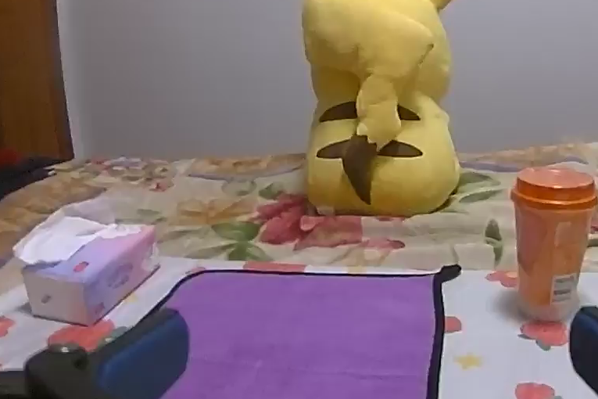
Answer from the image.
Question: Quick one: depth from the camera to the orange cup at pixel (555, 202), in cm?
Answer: 49 cm.

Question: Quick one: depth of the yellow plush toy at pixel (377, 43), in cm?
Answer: 79 cm.

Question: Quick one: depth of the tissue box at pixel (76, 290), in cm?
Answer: 51 cm.

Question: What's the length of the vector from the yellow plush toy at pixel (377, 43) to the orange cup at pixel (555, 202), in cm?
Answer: 40 cm.

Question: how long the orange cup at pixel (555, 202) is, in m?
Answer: 0.14 m.

